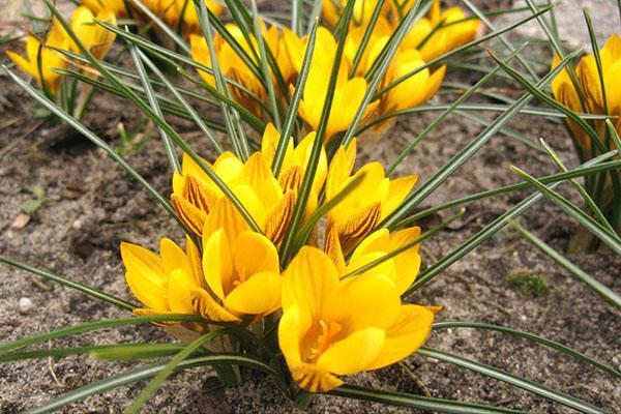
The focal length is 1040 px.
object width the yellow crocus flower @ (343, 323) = 0.046 m
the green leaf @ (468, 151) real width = 0.004 m
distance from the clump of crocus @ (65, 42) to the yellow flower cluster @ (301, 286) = 0.240 m
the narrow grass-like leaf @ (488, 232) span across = 0.004 m
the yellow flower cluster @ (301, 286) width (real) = 0.105 m
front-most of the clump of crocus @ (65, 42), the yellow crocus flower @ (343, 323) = the yellow crocus flower
